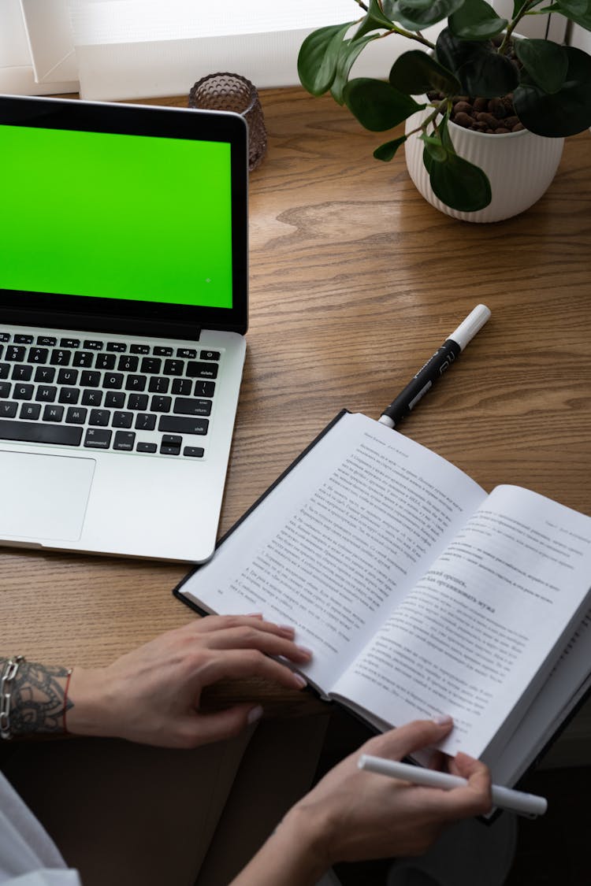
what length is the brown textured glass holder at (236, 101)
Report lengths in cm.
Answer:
Approximately 8 centimetres.
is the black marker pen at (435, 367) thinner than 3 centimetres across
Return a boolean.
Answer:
True
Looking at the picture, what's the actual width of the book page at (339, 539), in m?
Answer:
Approximately 0.12 metres.
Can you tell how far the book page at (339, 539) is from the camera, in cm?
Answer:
Approximately 102 centimetres.
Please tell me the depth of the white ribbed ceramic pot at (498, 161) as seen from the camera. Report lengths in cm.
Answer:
Approximately 114 centimetres.
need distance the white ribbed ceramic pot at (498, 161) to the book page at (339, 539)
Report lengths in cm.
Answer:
Approximately 35 centimetres.
